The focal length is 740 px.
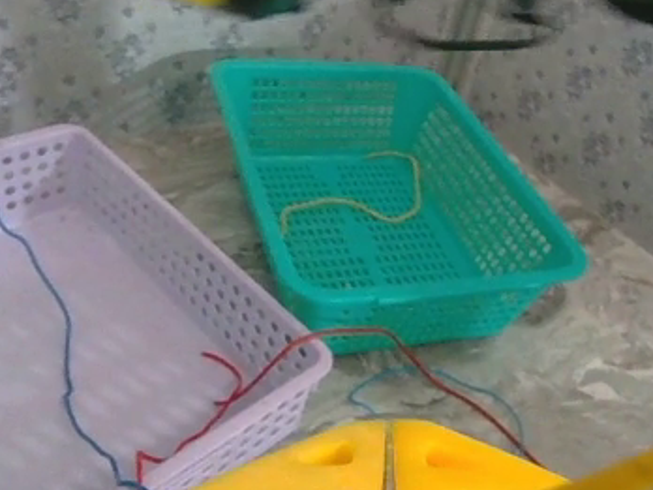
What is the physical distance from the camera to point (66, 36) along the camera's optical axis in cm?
68.6

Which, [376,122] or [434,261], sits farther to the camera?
[376,122]

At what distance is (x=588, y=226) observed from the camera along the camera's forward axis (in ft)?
2.717

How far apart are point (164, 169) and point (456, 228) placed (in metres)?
0.305

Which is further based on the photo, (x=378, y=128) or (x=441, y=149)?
(x=378, y=128)

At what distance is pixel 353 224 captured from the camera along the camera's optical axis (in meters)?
0.745

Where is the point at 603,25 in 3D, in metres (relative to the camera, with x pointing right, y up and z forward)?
(0.336, 0.266, 0.854)

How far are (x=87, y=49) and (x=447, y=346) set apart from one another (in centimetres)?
43.6

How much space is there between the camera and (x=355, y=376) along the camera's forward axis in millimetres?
600

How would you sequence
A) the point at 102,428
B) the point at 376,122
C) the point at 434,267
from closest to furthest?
the point at 102,428
the point at 434,267
the point at 376,122

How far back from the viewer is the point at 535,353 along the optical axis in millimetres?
655

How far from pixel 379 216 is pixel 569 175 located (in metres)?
0.339

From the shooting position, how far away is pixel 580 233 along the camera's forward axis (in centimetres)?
81.1

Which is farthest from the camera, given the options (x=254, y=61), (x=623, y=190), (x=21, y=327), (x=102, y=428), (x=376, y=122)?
(x=623, y=190)

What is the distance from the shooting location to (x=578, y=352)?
66.6 centimetres

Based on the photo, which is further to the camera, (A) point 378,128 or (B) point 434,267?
(A) point 378,128

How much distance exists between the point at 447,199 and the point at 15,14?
44.4cm

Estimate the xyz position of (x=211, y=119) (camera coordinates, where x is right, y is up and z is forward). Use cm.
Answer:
(-13.2, 14.5, 84.8)

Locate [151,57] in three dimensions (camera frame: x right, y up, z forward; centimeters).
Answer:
(-17.9, 19.3, 75.3)

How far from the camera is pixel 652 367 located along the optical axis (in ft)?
2.192

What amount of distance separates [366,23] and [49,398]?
587 mm

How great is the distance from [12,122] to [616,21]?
673 mm

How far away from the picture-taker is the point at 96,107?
75.2cm
